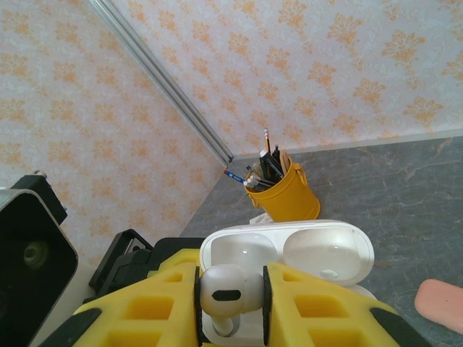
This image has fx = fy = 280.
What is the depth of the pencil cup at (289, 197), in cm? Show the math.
Actual span: about 8.4 cm
Edges: (265, 210), (308, 187)
Apparent span = sqrt((308 - 265)^2 + (210 - 187)^2) = 49 px
Distance = focal length * actual span / apparent span = 280 * 8.4 / 49 = 48.0 cm
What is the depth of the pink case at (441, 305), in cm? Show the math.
Actual span: about 4.3 cm
Edges: (436, 322), (449, 284)
Apparent span = sqrt((449 - 436)^2 + (322 - 284)^2) = 40 px
Distance = focal length * actual span / apparent span = 280 * 4.3 / 40 = 30.1 cm
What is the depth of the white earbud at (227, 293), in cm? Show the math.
Actual span: about 1.8 cm
Edges: (205, 312), (253, 272)
Apparent span = sqrt((253 - 205)^2 + (312 - 272)^2) = 62 px
Distance = focal length * actual span / apparent span = 280 * 1.8 / 62 = 8.1 cm
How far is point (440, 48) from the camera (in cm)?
41.7
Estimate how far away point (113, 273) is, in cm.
12.8
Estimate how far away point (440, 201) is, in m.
0.396
